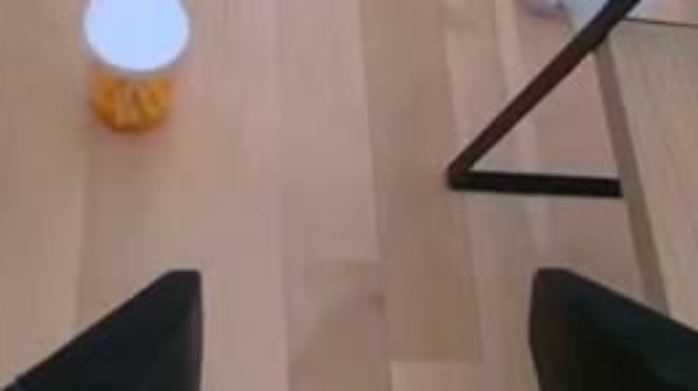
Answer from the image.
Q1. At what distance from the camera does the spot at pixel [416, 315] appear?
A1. 416 millimeters.

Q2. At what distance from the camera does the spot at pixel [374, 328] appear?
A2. 408 millimeters.

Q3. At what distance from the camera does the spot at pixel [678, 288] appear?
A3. 284 millimeters.

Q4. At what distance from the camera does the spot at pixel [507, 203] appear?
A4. 455 millimeters.

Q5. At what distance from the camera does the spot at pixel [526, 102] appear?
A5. 372 millimeters.

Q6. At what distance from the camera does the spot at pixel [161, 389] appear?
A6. 85 millimeters.

